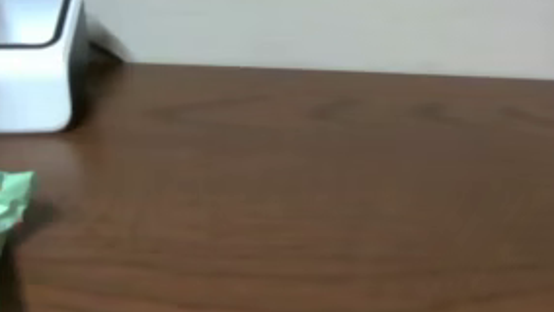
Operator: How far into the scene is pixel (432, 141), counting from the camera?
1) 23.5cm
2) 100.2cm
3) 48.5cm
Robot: 3)
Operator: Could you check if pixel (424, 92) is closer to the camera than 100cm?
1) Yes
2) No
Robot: 1)
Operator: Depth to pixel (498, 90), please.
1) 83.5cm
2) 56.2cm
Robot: 2)
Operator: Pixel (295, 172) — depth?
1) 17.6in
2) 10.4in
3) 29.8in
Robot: 1)
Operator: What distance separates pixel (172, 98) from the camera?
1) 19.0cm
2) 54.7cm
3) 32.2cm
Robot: 2)
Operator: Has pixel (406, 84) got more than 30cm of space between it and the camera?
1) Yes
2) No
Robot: 1)
